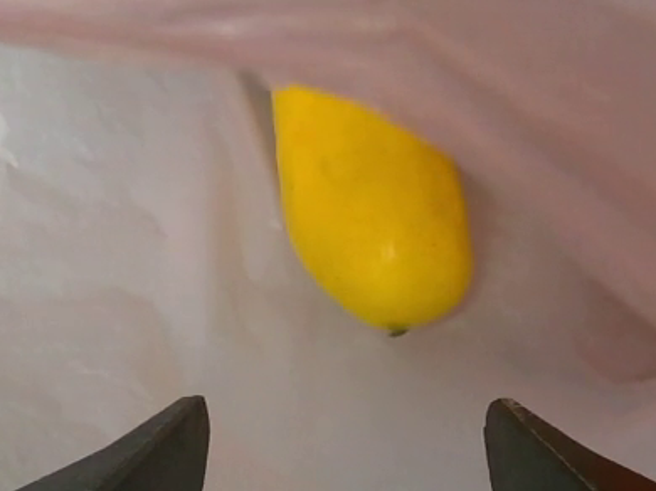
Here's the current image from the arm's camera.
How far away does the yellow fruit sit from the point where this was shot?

21.4cm.

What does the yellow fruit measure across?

6.3cm.

